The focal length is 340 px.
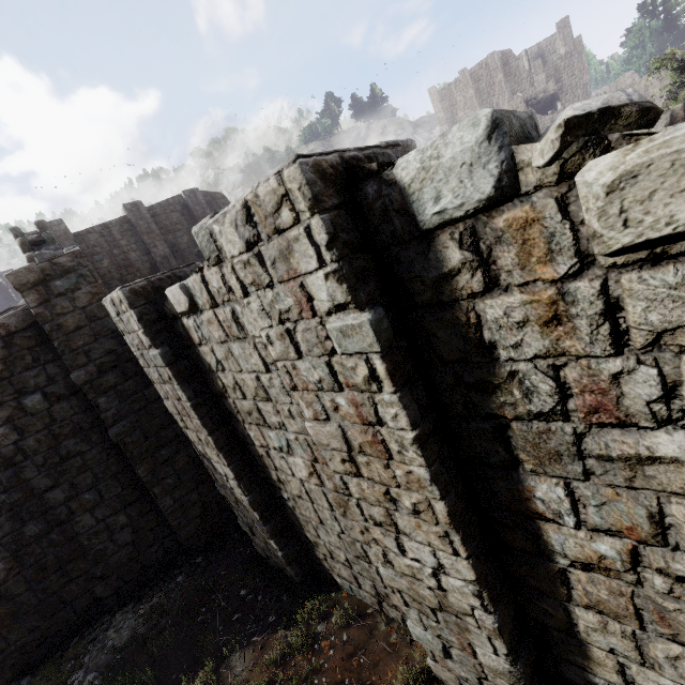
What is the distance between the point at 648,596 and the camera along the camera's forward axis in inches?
95.6

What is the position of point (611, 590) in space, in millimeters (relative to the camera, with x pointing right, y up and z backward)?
(2040, -1878, -2596)

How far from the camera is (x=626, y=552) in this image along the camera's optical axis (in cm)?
237

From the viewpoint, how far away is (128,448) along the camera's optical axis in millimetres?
7855

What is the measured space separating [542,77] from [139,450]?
225 ft

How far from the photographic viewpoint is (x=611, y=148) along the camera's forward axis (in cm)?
149

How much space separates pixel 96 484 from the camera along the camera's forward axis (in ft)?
25.6

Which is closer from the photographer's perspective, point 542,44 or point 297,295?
point 297,295

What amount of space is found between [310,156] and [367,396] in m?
1.71

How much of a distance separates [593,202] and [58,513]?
34.1 ft

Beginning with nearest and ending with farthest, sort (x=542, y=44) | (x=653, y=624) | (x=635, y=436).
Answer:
(x=635, y=436) < (x=653, y=624) < (x=542, y=44)

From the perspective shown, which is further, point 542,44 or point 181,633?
point 542,44

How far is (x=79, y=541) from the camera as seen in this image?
770 centimetres

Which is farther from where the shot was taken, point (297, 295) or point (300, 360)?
point (300, 360)

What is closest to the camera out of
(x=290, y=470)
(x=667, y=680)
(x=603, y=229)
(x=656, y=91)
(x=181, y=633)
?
(x=603, y=229)

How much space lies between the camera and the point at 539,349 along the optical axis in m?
2.08

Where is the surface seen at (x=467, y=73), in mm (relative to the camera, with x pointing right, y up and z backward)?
(19432, 41949, -53375)

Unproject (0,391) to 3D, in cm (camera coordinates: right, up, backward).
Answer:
(-690, -98, -691)

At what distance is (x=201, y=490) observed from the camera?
873 cm

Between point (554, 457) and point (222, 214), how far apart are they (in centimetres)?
304

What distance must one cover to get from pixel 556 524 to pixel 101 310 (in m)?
8.67

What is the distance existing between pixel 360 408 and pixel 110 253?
27.9m

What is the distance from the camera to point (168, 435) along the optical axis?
8.27 metres
